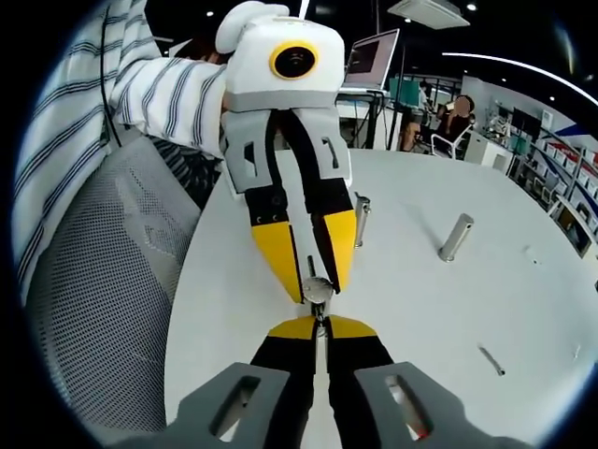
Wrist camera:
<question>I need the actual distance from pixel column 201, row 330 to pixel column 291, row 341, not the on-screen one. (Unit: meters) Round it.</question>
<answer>0.12</answer>
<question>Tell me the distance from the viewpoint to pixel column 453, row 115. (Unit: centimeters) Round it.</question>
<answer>154</answer>
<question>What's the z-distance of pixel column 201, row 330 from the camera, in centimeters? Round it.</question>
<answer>14</answer>
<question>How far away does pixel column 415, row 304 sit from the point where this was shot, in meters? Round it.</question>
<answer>0.17</answer>
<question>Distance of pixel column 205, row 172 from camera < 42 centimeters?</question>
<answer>no</answer>
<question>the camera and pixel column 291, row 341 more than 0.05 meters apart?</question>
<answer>yes</answer>
